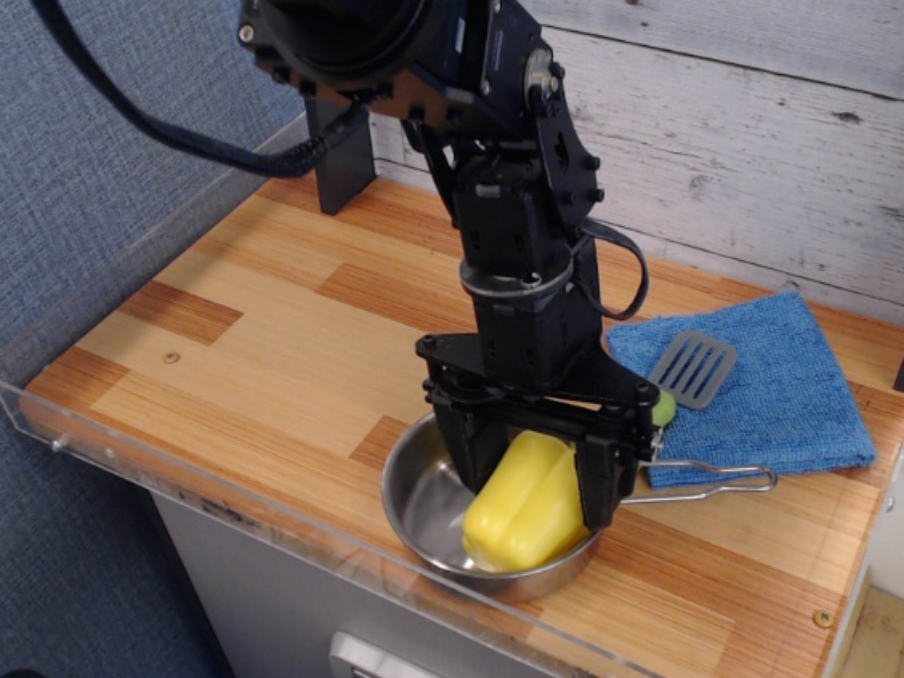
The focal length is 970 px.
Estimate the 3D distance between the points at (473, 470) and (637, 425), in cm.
8.3
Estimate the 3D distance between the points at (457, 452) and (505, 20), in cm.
18.6
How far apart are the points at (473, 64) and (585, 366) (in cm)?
13.2
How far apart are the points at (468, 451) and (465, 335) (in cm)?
4.7
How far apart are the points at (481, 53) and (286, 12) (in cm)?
6.6
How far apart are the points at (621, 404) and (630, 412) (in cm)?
1.3
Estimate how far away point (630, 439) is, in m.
0.35
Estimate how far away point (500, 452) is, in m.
0.42
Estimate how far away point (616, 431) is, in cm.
35.2
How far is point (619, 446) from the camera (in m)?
0.35
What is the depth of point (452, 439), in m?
0.40
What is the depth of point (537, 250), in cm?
32.3
